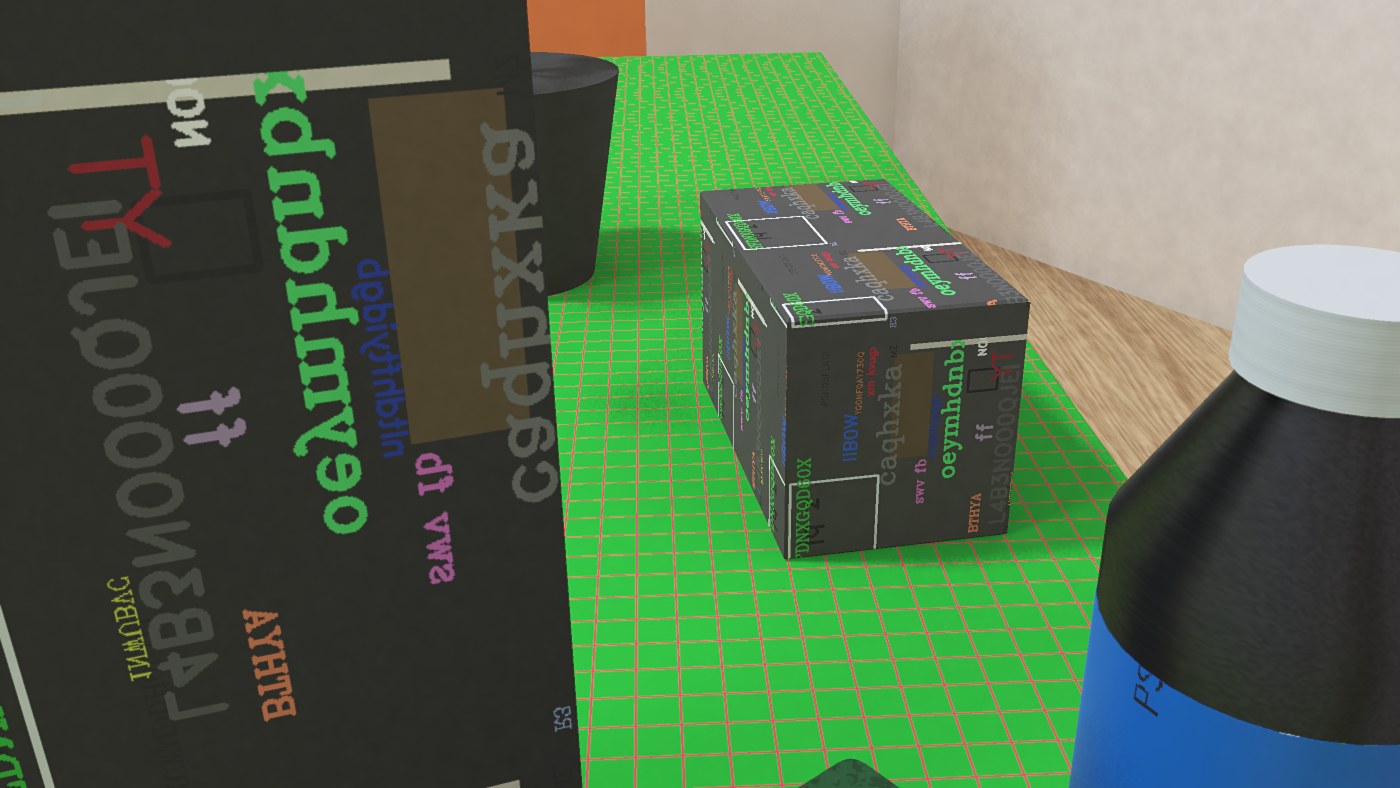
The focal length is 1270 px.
(1) Which object lies further away from the lens, the spot at pixel (263, 126) or the box near (860, 366)? Reply in plain English.
Solution: The box near (860, 366) lies farther out.
(2) The spot at pixel (1325, 561) — depth? Reply in plain English.
Solution: 0.16 m from the camera.
(3) Give me the depth of the spot at pixel (941, 694). Reply in plain English.
Solution: The spot at pixel (941, 694) sits about 0.30 m away.
(4) Estimate the real-world distance between the spot at pixel (1325, 561) and the box near (860, 366). Reply in plain English.
Solution: 0.18 m or so.
(5) Find the distance between the spot at pixel (780, 335) and the spot at pixel (877, 287). Reply in plain English.
Solution: Estimated: 0.03 m.
